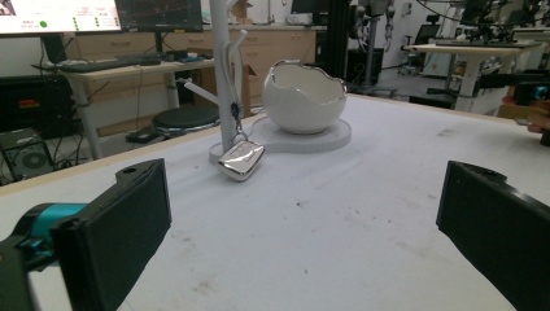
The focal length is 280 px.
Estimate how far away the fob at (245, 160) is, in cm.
35.6
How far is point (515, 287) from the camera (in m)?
0.064
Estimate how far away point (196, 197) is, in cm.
30.8
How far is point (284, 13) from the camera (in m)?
3.321
